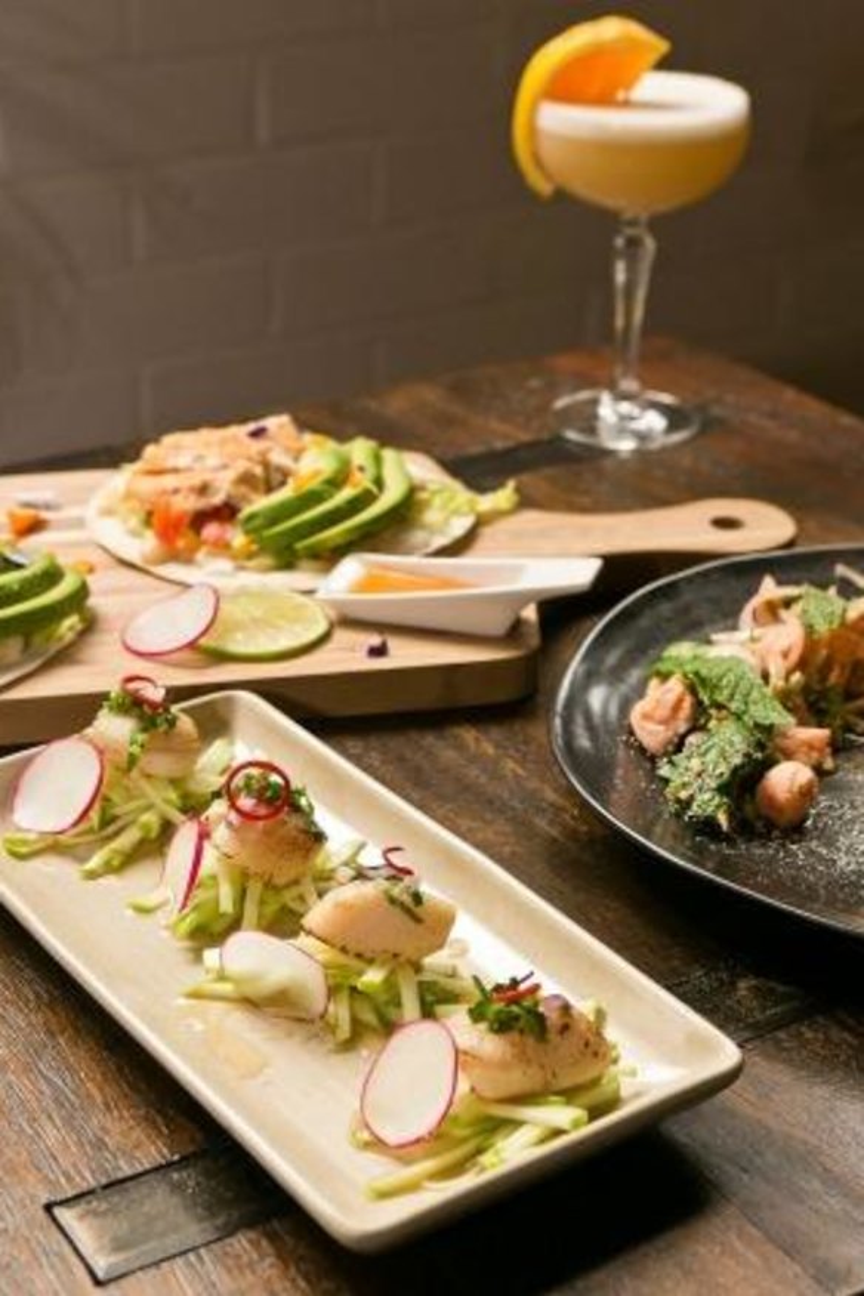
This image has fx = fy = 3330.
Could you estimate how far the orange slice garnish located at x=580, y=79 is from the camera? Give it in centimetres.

132.0

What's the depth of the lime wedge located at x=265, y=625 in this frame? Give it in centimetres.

110.5

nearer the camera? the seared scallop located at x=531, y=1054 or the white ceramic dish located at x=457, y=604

seared scallop

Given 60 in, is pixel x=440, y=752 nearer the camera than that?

yes

